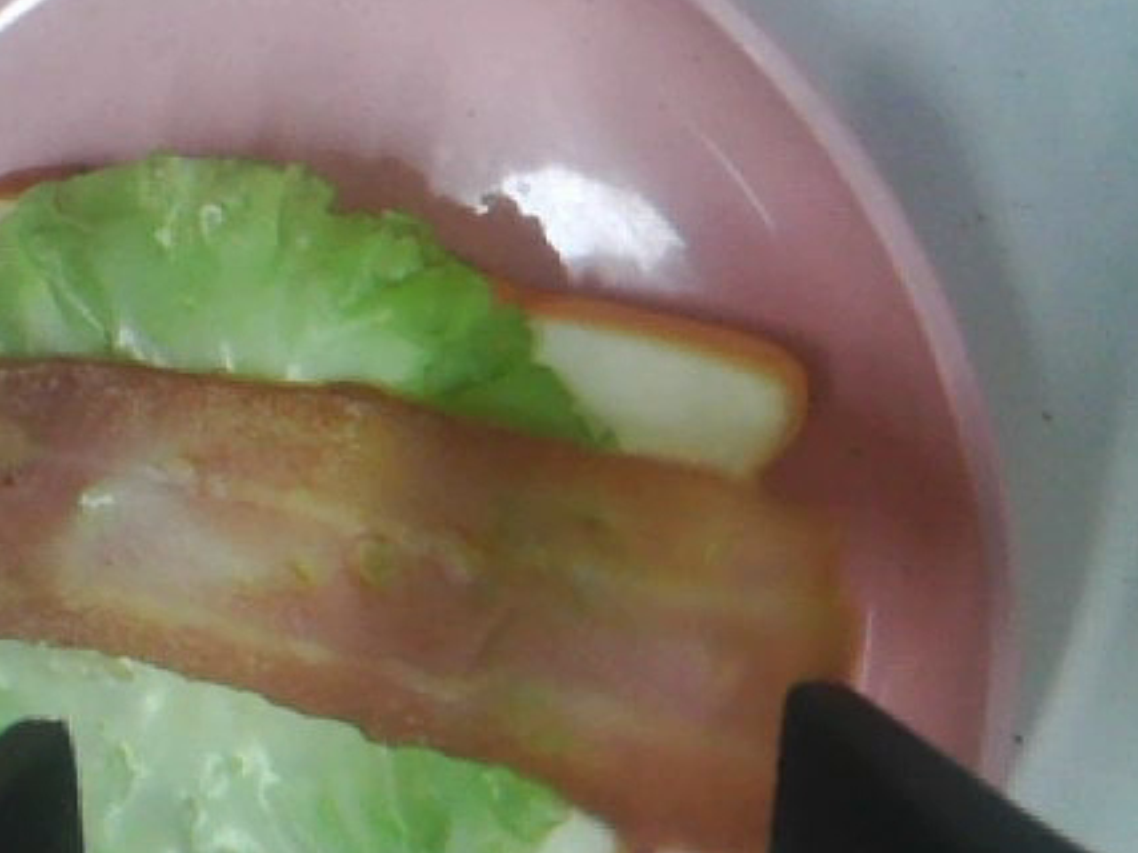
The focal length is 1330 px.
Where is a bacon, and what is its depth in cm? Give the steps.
Location: (590, 619)
Edges: (328, 716), (419, 406)
Size in pixels = √((419 - 328)² + (716 - 406)²) = 323 px
Real size ≈ 4.2 cm
Distance from the camera = focal length × real size / size in pixels = 1330 × 4.2 / 323 = 17.3 cm
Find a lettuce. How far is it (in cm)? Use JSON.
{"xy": [246, 819], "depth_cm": 18.3}
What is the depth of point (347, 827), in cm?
17.8
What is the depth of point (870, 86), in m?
0.173
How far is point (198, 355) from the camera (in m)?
0.175
